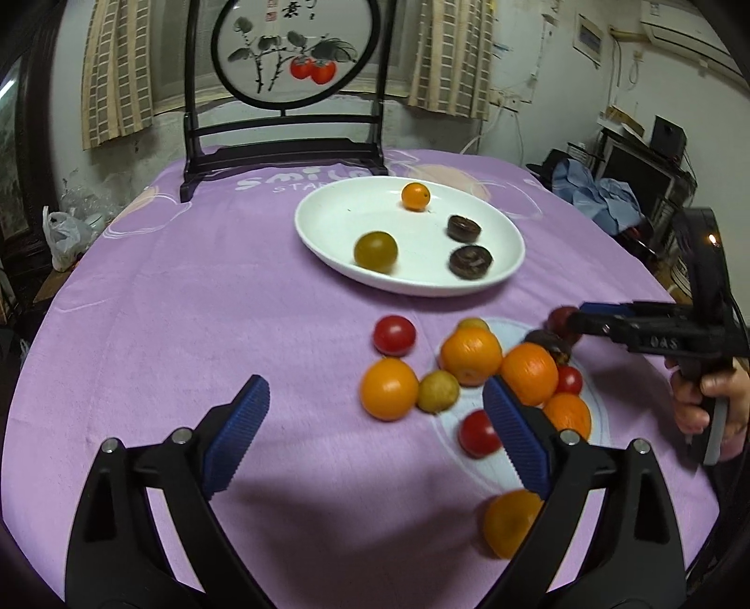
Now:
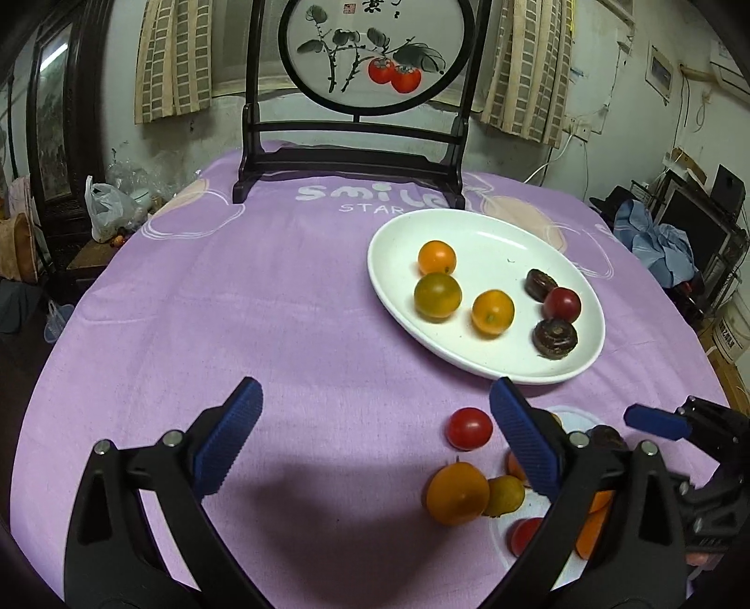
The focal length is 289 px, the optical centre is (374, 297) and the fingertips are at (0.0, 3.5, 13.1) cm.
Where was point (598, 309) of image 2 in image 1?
[516, 236]
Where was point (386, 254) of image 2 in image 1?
[313, 216]
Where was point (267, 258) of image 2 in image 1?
[213, 236]
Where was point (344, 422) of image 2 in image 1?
[282, 342]
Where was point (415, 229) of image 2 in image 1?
[337, 195]
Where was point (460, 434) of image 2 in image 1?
[385, 339]
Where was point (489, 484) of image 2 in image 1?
[421, 380]
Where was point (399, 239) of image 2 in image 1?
[324, 203]
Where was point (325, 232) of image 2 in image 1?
[261, 210]
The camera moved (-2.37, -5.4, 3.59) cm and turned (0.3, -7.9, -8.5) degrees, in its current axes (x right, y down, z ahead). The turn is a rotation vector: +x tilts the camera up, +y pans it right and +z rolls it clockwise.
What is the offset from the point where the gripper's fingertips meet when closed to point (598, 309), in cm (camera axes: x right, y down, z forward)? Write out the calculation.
Same point in image 1: (516, 236)
Lens distortion: too large to triangulate
Depth: about 23.7 cm
Right of the camera: about 23.6 cm
Down from the camera: about 1.3 cm
Offset = (right, down, depth) - fingertips = (23.6, 1.3, 23.7) - (0.0, 3.5, 13.1) = (23.6, -2.2, 10.6) cm
Between the fingers? no
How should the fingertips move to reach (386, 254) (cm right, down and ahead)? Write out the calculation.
Same point in image 1: (313, 216)
Lens distortion: too large to triangulate
Depth: about 28.6 cm
Right of the camera = (x - centre x) * depth / focal length = (386 - 374) * 28.6 / 289 = 1.2 cm
Down from the camera = (y - centre y) * depth / focal length = (254 - 297) * 28.6 / 289 = -4.3 cm
Offset = (right, down, depth) - fingertips = (1.2, -4.3, 28.6) - (0.0, 3.5, 13.1) = (1.2, -7.8, 15.5) cm
Between the fingers? no
